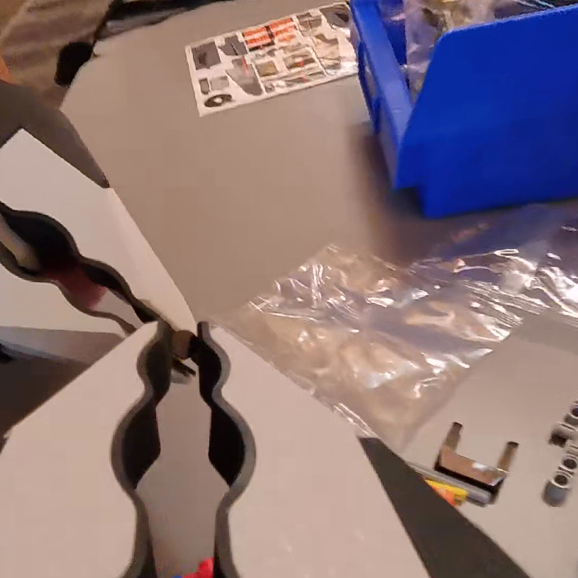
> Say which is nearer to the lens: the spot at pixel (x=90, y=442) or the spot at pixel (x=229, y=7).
the spot at pixel (x=90, y=442)
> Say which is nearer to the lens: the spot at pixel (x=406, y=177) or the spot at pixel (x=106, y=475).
the spot at pixel (x=106, y=475)
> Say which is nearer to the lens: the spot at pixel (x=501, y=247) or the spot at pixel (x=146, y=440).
the spot at pixel (x=146, y=440)
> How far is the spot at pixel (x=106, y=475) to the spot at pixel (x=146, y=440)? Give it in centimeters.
1.9 centimetres
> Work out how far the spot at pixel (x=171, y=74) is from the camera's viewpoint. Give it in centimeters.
55.6 centimetres
